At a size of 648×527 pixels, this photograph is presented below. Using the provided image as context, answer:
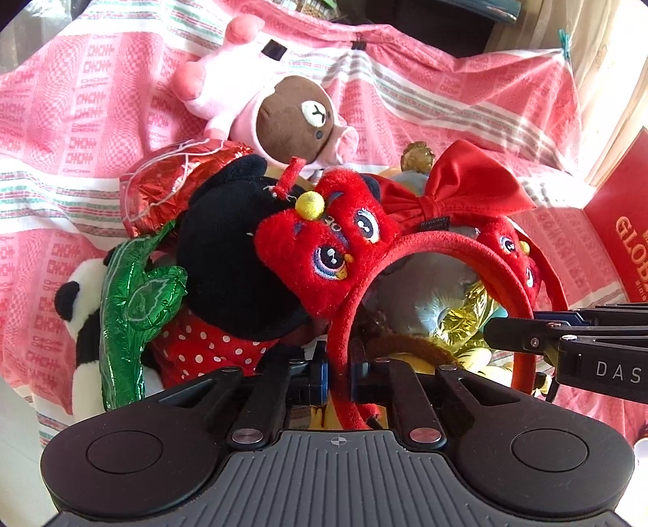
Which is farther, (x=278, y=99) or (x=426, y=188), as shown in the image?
(x=278, y=99)

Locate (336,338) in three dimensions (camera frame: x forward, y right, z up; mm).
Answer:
(121, 0, -26)

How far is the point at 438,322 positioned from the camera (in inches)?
8.03

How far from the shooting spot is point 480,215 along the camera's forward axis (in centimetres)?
19.1

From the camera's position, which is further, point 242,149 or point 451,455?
point 242,149

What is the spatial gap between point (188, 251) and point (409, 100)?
1.695ft

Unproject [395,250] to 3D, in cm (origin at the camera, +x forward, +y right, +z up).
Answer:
(13.0, 2.6, 1.1)

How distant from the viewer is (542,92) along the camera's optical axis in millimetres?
436

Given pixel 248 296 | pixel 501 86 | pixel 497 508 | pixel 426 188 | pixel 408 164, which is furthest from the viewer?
pixel 501 86

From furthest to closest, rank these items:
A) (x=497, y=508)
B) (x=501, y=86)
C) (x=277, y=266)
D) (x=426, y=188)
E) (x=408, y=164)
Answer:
(x=501, y=86)
(x=408, y=164)
(x=426, y=188)
(x=277, y=266)
(x=497, y=508)

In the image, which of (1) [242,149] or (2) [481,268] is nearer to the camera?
(2) [481,268]

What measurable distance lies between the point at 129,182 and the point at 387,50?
48.2 centimetres

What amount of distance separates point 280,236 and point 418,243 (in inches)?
2.40

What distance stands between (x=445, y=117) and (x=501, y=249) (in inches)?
18.57

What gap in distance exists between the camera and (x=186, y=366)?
6.08 inches

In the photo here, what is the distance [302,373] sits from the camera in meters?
0.101

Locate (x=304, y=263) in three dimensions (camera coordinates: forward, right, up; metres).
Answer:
(0.120, -0.013, 0.005)

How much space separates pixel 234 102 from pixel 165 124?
87 mm

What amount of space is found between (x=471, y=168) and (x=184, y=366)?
0.250 m

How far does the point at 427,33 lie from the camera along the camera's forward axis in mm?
496

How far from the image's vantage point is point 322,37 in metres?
0.376

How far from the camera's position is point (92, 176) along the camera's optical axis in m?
0.235

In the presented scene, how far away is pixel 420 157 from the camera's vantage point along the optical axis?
0.838ft
